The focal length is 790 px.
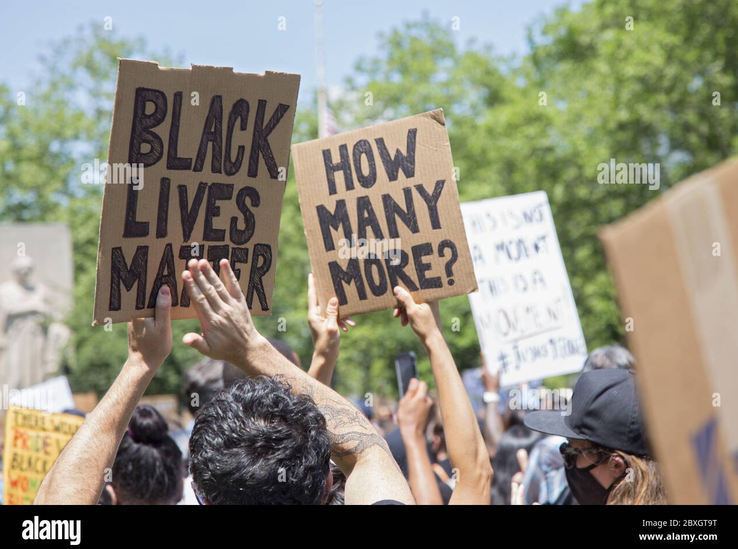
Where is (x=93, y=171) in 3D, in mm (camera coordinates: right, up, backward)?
(-9627, 3614, -27751)

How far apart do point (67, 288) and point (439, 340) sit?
23425mm

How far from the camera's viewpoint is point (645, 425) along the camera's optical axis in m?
2.46

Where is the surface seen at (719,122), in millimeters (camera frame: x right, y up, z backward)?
(7841, 3404, -17769)

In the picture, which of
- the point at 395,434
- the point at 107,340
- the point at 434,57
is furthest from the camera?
the point at 434,57

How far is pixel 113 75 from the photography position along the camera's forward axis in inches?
1191

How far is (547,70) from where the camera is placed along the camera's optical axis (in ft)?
79.7

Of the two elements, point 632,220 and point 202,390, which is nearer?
point 632,220

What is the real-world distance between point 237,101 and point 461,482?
1.41 metres

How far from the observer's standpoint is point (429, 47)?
28144mm

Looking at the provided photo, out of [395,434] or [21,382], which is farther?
[21,382]

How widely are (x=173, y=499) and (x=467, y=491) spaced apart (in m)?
1.45

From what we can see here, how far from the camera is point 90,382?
21686 millimetres

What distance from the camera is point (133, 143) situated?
7.91 feet

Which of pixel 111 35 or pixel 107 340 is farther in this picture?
pixel 111 35

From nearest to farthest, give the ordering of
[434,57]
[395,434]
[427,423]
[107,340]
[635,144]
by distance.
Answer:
[427,423] < [395,434] < [635,144] < [107,340] < [434,57]

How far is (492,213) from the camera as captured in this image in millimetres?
5676

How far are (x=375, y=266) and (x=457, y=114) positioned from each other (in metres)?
24.2

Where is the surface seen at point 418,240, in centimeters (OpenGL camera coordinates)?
(19, 13, -299)

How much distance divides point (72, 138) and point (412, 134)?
2920 centimetres

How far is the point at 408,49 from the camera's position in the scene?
92.5 feet

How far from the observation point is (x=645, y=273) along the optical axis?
38.0 inches

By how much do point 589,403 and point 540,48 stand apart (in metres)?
23.0
